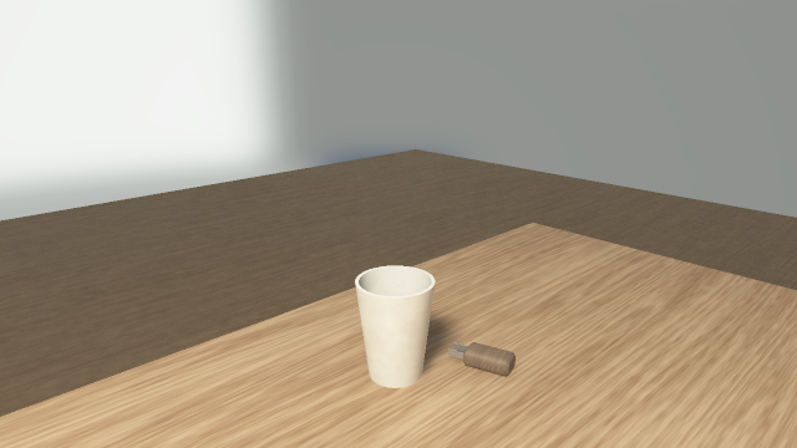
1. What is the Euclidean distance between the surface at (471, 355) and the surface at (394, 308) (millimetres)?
103
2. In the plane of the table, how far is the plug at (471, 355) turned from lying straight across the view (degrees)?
29
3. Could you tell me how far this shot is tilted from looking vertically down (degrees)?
72
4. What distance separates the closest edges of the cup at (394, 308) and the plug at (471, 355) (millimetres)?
28
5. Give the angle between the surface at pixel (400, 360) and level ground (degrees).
83
